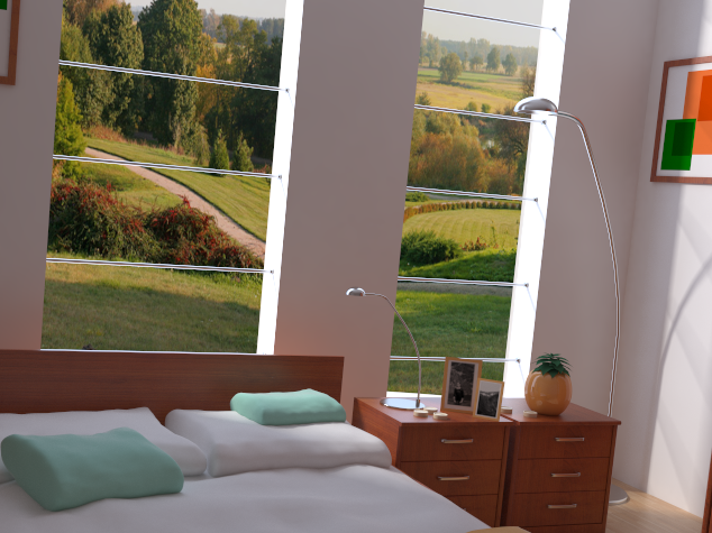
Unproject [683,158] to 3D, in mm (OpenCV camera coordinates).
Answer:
(1360, -449, 4270)

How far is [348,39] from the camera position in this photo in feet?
12.7

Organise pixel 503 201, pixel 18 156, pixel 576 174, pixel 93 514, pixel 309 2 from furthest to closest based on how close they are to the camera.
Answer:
pixel 503 201, pixel 576 174, pixel 309 2, pixel 18 156, pixel 93 514

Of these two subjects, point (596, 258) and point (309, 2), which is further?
point (596, 258)

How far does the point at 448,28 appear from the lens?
19.9ft

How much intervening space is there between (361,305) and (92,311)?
7.30ft

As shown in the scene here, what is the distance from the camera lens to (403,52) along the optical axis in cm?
397

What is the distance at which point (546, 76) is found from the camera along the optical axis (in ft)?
14.4

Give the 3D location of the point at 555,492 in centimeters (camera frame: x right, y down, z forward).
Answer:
(72, 81, 365)

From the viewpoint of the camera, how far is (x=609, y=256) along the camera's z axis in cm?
450

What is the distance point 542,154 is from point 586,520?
5.14ft

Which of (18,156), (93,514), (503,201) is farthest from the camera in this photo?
(503,201)

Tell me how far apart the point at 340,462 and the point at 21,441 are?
39.4 inches

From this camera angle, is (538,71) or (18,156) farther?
(538,71)

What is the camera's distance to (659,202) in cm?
439

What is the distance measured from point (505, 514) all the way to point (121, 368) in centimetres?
145

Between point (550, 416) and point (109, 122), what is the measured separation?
3.14m

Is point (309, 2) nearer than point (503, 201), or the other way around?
point (309, 2)

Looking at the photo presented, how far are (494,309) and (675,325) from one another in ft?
6.67

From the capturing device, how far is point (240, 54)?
5.80m

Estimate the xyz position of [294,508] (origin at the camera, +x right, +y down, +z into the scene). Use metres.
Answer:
(-0.16, 0.65, 2.66)

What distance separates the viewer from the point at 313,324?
3.93 meters

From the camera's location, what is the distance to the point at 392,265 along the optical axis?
4052mm
